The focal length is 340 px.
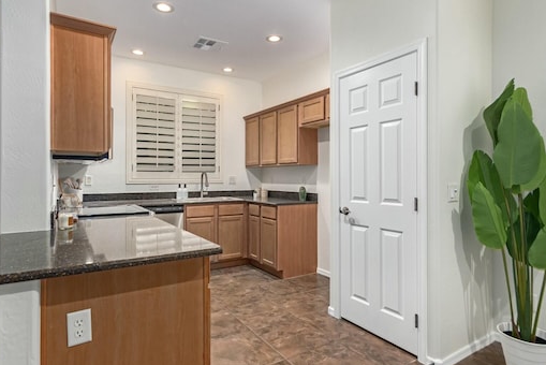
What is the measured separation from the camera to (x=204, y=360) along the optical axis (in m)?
1.59

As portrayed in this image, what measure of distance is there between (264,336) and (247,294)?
0.96 m

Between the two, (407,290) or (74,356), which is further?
(407,290)

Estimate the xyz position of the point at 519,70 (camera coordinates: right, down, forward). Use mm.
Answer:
(1786, -814, 2495)

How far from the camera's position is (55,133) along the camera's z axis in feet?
6.73

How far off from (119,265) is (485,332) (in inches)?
104

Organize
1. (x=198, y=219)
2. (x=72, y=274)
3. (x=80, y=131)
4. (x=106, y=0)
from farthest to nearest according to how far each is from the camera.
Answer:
(x=198, y=219) → (x=106, y=0) → (x=80, y=131) → (x=72, y=274)

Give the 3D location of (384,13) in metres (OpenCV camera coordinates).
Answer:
(0.85, -1.29, 2.58)

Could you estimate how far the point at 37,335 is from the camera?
4.13 feet

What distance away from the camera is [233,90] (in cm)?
536

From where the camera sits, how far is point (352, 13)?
9.39 ft

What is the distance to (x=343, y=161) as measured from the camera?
2.96 m

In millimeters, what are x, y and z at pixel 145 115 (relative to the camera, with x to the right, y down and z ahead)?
(-1780, -933, 4629)

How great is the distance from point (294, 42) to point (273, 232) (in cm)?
228

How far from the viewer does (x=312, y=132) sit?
173 inches

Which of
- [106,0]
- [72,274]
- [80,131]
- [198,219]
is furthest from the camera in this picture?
[198,219]

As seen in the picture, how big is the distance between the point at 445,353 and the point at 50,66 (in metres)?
3.12

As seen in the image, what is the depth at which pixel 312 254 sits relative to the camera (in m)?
4.39

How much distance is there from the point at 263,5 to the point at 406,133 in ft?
5.86

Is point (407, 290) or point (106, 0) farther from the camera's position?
point (106, 0)

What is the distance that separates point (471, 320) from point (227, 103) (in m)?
4.19

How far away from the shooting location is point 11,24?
1.65 m

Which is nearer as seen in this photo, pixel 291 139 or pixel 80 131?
pixel 80 131
